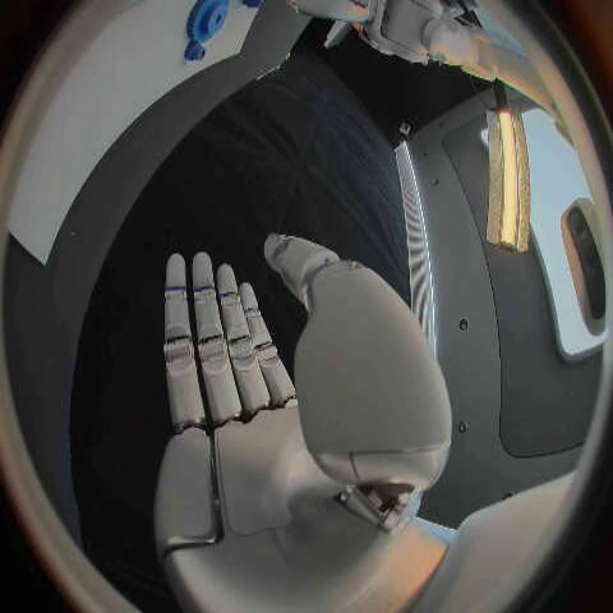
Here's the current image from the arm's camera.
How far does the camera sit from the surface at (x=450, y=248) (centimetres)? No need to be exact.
111 cm.
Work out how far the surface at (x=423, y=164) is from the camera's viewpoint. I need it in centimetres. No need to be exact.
140 cm.
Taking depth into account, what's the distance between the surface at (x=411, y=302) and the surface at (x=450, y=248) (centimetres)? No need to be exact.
54 cm.
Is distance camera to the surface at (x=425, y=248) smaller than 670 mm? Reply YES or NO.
NO.
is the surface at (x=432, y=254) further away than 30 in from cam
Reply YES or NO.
YES.
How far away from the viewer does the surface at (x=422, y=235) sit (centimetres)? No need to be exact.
135 cm.
